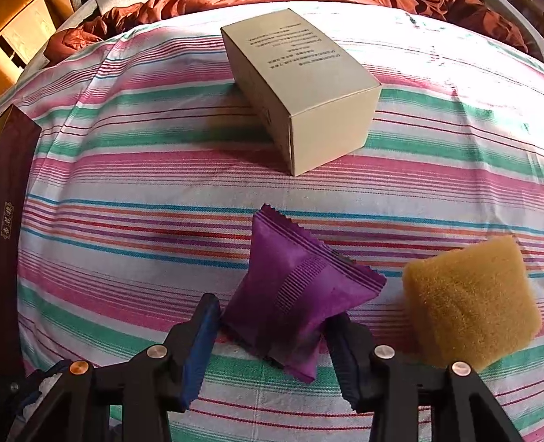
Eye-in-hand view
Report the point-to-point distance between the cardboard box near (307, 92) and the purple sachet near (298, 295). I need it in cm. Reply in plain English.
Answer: The vector from the cardboard box near (307, 92) to the purple sachet near (298, 295) has a length of 8.3 centimeters.
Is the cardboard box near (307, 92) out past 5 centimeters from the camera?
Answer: yes
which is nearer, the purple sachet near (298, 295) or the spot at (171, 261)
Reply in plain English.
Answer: In this photo, of the purple sachet near (298, 295) and the spot at (171, 261), the one closer to the camera is the purple sachet near (298, 295).
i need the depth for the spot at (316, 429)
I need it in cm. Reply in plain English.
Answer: The depth of the spot at (316, 429) is 10.0 centimeters.
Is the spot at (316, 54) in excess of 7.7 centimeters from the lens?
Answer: yes
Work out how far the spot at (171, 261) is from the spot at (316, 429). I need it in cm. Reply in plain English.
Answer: The spot at (171, 261) and the spot at (316, 429) are 11.6 centimeters apart.
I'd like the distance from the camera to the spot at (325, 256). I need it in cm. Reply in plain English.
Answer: From the viewpoint of this photo, the spot at (325, 256) is 9.2 centimeters away.
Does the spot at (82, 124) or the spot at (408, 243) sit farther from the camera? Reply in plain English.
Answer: Checking the spot at (82, 124) against the spot at (408, 243), the farther from the camera turns out to be the spot at (82, 124).
